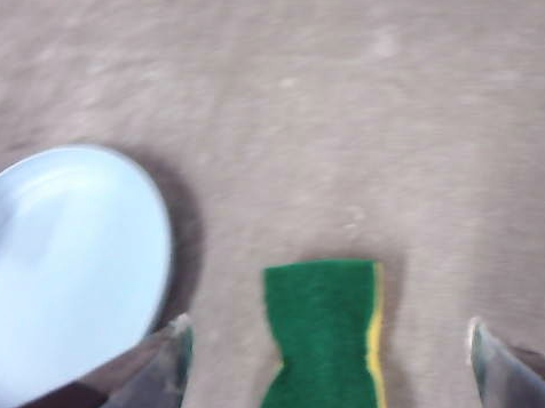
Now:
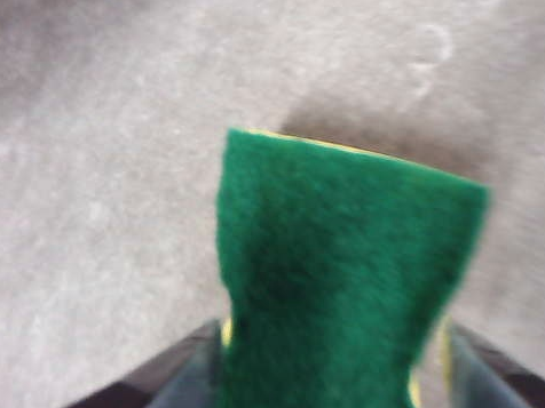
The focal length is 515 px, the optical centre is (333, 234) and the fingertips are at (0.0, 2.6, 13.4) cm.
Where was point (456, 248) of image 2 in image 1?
[368, 288]
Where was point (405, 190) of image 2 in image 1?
[338, 271]
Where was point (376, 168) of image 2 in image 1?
[323, 265]
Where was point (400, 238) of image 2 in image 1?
[340, 292]
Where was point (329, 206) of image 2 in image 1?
[306, 286]
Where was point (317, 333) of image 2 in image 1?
[316, 346]
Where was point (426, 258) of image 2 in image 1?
[354, 299]
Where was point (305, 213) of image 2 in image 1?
[297, 290]
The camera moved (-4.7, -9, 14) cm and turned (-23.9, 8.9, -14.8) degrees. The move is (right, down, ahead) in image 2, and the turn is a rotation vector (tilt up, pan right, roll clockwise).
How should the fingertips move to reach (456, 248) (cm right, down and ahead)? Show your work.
Match in image 1: (368, 288)
Lens distortion: small
Without the rotation = (368, 288) rotated by (23.9, -8.9, 14.8) degrees = (301, 66)
Disparity in y = 66 − 248 = -182 px
Pixels from centre = 66 − 234 = -168 px
Depth = (focal length × move down − pixels from centre × move ahead) / disparity = (515 × (-9) − (-168) × 14) / (-182) = (-4635 − (-2352)) / (-182) = -2283 / (-182) = 12.5 cm
Right of the camera = (x − centre x) × depth / focal length = (456 − 333) × 12.5 / 515 = 3.0 cm
Down from the camera = (y − centre y) × depth / focal length = (248 − 234) × 12.5 / 515 = 0.3 cm
Offset = (right, down, depth) − fingertips = (3.0, 0.3, 12.5) − (0.0, 2.6, 13.4) = (3.0, -2.3, -0.9) cm
Between the fingers? no
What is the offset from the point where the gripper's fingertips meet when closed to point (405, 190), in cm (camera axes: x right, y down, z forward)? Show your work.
Match in image 1: (338, 271)
Lens distortion: small
Without the rotation = (338, 271) rotated by (23.9, -8.9, 14.8) degrees = (274, 39)
Disparity in y = 39 − 190 = -151 px
Pixels from centre = 39 − 234 = -195 px
Depth = (focal length × move down − pixels from centre × move ahead) / disparity = (515 × (-9) − (-195) × 14) / (-151) = (-4635 − (-2730)) / (-151) = -1905 / (-151) = 12.6 cm
Right of the camera = (x − centre x) × depth / focal length = (405 − 333) × 12.6 / 515 = 1.8 cm
Down from the camera = (y − centre y) × depth / focal length = (190 − 234) × 12.6 / 515 = -1.1 cm
Offset = (right, down, depth) − fingertips = (1.8, -1.1, 12.6) − (0.0, 2.6, 13.4) = (1.8, -3.7, -0.8) cm
Between the fingers? no
